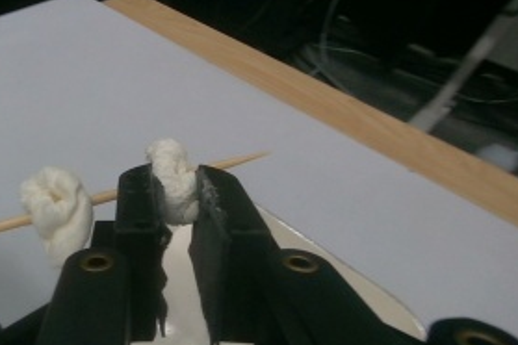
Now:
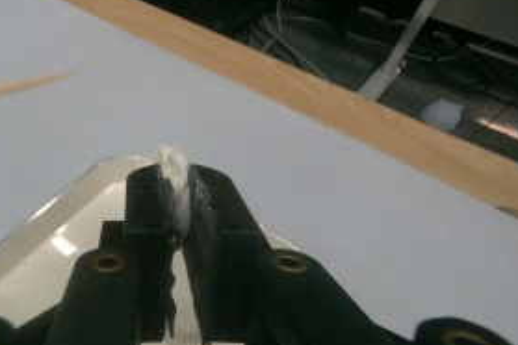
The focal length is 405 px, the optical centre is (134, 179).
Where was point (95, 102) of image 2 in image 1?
[172, 128]
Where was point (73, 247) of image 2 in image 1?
hidden
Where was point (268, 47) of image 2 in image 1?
[310, 77]
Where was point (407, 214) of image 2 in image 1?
[511, 275]
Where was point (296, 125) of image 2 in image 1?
[379, 167]
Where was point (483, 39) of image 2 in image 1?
out of view
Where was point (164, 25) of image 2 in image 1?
[233, 52]
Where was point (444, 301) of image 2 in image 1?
out of view
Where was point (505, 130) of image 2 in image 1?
out of view
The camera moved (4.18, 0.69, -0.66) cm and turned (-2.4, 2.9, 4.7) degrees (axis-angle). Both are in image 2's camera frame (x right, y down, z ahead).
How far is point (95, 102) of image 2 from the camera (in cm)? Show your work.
In image 1: (172, 128)
Lens distortion: small
With the camera's turn undone = (172, 128) rotated by (2.4, -2.9, -4.7) degrees = (147, 109)
Shift in x = 147 - 95 = 52 px
Pixels from centre = 147 - 134 = 13 px
Depth = (focal length * move right - pixels from centre * move ahead) / shift = (405 * 4.18 - 13 * (-0.66)) / 52 = (1692.9 - (-8.58)) / 52 = 1701.48 / 52 = 32.7 cm
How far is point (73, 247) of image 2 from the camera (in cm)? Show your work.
In image 1: hidden, so can't triangulate
Estimated depth ~ 23.6 cm
